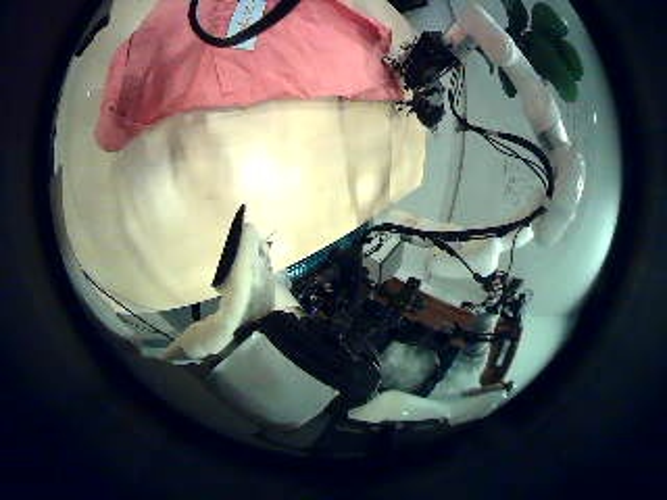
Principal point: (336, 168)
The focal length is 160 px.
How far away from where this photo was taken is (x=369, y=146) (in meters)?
0.411

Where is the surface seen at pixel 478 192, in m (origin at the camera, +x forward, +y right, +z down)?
(0.888, 1.038, 0.174)

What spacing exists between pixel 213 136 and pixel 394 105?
1.590 ft

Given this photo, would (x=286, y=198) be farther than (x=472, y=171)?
No

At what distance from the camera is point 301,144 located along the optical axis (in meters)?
0.274

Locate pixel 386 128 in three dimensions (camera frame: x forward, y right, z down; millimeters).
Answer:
(454, 152, -122)

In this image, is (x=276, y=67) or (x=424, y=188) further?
(x=424, y=188)

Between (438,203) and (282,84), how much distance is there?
136.2 cm

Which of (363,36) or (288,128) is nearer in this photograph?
(288,128)

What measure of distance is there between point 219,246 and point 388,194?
498mm

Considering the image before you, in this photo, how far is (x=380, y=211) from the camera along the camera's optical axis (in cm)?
51.2

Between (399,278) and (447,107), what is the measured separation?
1.666 meters

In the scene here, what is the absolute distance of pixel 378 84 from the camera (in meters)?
0.366

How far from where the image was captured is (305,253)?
0.319 m

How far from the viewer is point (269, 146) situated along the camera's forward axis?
0.235 metres

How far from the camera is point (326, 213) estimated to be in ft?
1.125

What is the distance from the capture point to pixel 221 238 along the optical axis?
0.198 meters

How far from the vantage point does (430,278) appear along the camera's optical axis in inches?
48.84

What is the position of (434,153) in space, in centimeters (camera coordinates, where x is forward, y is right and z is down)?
(108.4, 75.5, -12.0)

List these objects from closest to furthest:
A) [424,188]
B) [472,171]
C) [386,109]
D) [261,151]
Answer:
[261,151]
[386,109]
[472,171]
[424,188]

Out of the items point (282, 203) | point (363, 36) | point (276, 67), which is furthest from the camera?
point (363, 36)

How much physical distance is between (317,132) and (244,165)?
0.143m

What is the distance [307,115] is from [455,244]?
505 millimetres
